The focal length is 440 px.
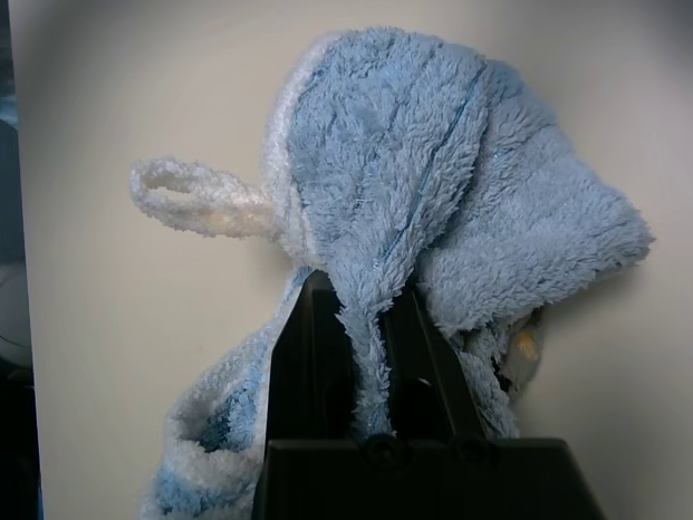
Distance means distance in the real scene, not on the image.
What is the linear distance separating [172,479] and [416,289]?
0.238ft

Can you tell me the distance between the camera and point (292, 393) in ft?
0.27

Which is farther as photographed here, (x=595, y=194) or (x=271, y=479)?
(x=595, y=194)

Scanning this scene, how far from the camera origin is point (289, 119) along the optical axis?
0.13 m

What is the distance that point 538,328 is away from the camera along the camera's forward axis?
150 mm

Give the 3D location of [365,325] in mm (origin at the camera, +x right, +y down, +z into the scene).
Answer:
(4, 15, 100)

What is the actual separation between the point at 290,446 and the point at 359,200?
0.226ft

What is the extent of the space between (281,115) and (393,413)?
0.09 meters

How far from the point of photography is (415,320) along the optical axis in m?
0.10

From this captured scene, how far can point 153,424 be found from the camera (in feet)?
0.61

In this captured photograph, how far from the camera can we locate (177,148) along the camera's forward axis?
0.688 ft

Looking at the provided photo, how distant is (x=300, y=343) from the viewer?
95 mm

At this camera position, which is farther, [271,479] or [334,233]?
[334,233]

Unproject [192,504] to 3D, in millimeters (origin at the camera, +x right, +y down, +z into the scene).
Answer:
(-33, 53, 94)

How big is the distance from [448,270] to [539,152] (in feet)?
0.14

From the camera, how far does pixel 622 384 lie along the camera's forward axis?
14.4 cm

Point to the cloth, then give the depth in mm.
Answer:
(400, 156), 114 mm

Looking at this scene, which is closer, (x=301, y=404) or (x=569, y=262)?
(x=301, y=404)
